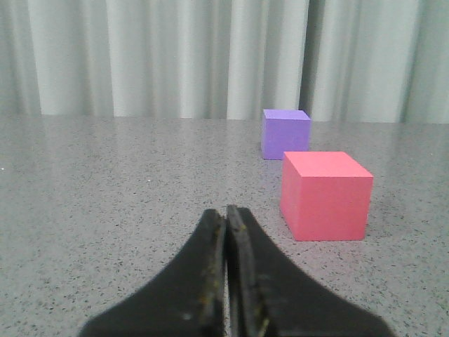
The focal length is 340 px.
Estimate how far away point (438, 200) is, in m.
0.377
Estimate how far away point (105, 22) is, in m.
0.664
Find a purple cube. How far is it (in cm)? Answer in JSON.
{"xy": [285, 134], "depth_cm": 47.1}
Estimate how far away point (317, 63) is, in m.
0.693
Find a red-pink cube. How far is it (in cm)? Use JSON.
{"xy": [325, 196], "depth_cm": 28.3}
